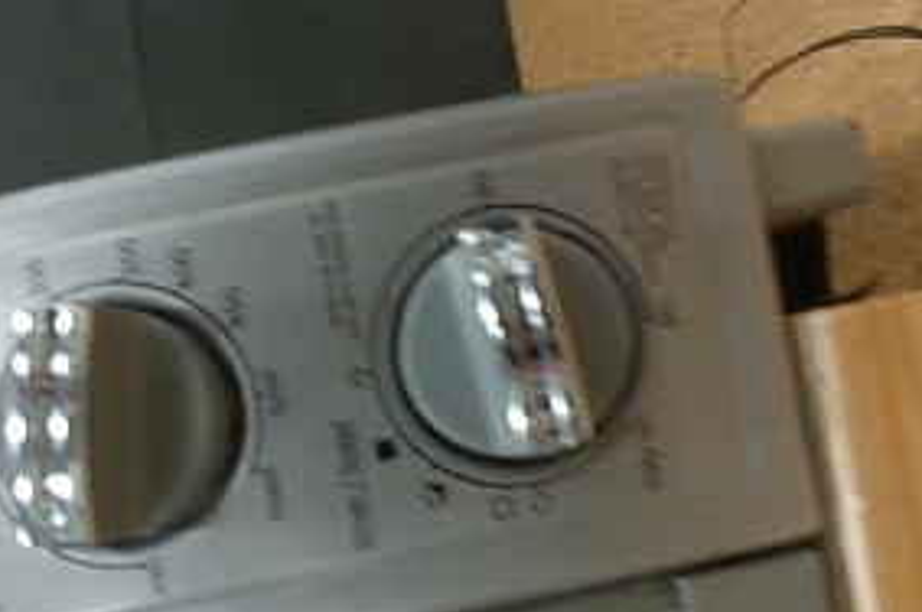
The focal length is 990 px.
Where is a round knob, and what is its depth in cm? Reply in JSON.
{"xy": [115, 415], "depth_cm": 13.7}
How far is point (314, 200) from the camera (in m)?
0.152
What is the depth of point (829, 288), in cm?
27.1
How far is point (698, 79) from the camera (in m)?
0.158
